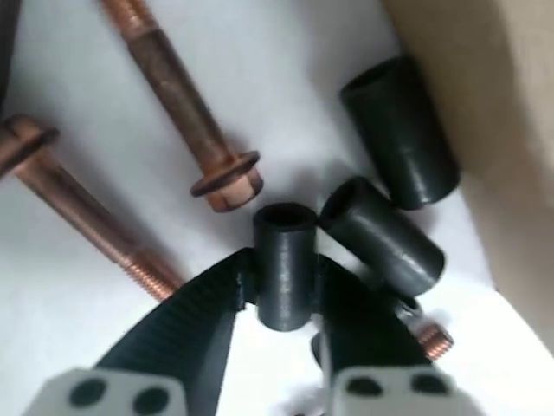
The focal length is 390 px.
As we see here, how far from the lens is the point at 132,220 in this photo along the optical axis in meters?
0.118

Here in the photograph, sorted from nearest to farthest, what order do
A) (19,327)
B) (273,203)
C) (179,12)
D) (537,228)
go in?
(537,228)
(179,12)
(273,203)
(19,327)

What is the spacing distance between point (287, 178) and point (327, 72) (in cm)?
3.1

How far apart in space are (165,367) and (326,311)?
41 millimetres

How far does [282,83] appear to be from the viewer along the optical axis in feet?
0.332

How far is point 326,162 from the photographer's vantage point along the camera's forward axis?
0.110 m

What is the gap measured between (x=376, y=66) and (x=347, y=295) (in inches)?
2.33

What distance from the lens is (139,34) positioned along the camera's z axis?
3.40 inches

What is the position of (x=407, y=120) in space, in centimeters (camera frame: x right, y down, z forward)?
(2.8, -2.0, 8.9)

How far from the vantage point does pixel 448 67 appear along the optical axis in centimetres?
7.4

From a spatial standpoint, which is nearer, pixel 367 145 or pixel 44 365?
pixel 367 145

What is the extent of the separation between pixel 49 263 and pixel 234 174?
0.074m

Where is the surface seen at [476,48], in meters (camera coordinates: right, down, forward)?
(0.030, -0.025, 0.061)

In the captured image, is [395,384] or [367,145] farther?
[367,145]

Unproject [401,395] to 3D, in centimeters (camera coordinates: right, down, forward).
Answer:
(2.2, 3.5, 7.3)

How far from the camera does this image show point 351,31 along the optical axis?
0.315 ft

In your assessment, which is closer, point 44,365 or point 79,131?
point 79,131

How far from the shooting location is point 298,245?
0.340 ft

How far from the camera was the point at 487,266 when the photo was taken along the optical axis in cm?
12.4

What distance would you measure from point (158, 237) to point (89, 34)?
0.058m

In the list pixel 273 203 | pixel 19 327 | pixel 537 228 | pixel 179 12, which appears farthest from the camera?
pixel 19 327

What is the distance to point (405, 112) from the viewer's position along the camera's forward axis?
0.088 m
